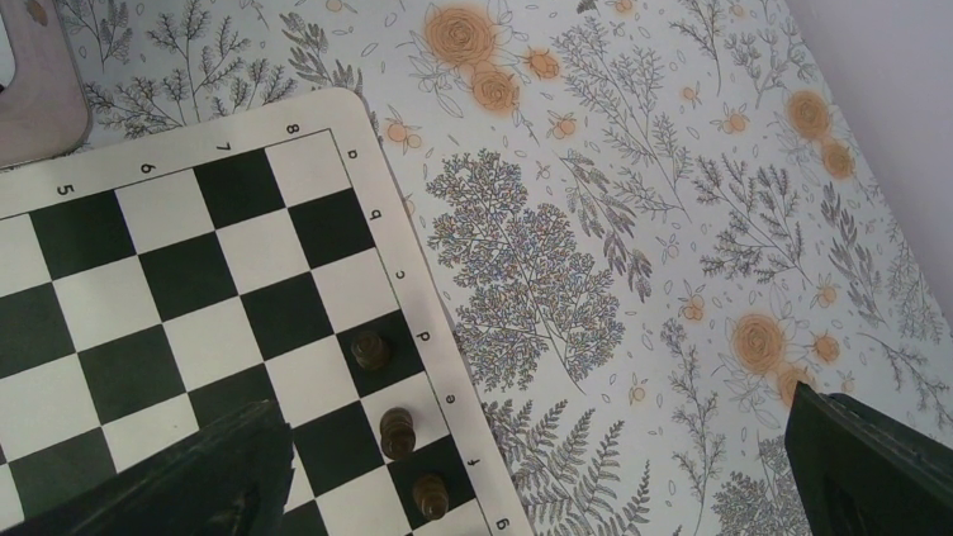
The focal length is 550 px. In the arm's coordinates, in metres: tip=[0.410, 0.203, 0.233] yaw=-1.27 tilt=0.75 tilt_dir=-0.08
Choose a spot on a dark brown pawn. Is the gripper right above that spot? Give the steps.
Dark brown pawn: pixel (397, 425)
Where the gripper would land: (428, 389)
Offset right in the picture ≈ -0.018 m
Offset up in the picture ≈ -0.014 m
Picture right, in the arm's axes = (cos(yaw), sin(yaw)) = (cos(-1.27), sin(-1.27)) = (0.296, -0.955)
Picture up, in the arm's axes = (-sin(yaw), cos(yaw)) = (0.955, 0.296)
Move = offset right × picture right + offset up × picture up = -0.018 × (0.296, -0.955) + (-0.014) × (0.955, 0.296) = (-0.019, 0.013) m
Goal = tip + move = (0.410, 0.203) + (-0.019, 0.013) = (0.391, 0.216) m
Distance to move = √((-0.019)² + 0.013²) = 0.023 m
Lined up (within 0.02 m)? 0.023 ≥ 0.02, so no
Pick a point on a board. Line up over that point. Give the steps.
Board: pixel (211, 250)
Where the gripper would land: (428, 389)
Offset right in the picture ≈ -0.116 m
Offset up in the picture ≈ 0.073 m
Picture right, in the arm's axes = (cos(yaw), sin(yaw)) = (cos(-1.27), sin(-1.27)) = (0.296, -0.955)
Picture up, in the arm's axes = (-sin(yaw), cos(yaw)) = (0.955, 0.296)
Move = offset right × picture right + offset up × picture up = -0.116 × (0.296, -0.955) + 0.073 × (0.955, 0.296) = (0.035, 0.132) m
Goal = tip + move = (0.410, 0.203) + (0.035, 0.132) = (0.445, 0.335) m
Distance to move = √(0.035² + 0.132²) = 0.137 m
Lined up to begin with (within 0.02 m)? 0.137 ≥ 0.02, so no
